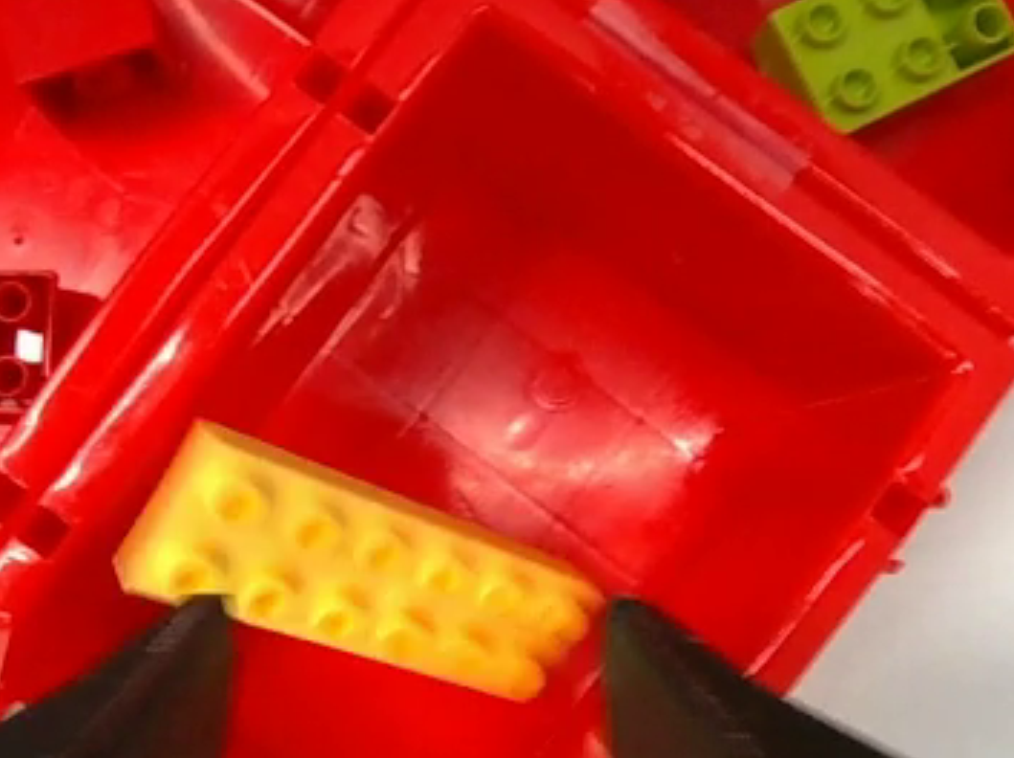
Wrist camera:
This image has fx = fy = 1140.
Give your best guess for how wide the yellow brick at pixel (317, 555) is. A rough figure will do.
Approx. 29 millimetres
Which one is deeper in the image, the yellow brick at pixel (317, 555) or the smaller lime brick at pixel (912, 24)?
The smaller lime brick
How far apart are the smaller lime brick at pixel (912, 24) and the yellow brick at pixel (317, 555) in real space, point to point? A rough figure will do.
Approx. 175 millimetres
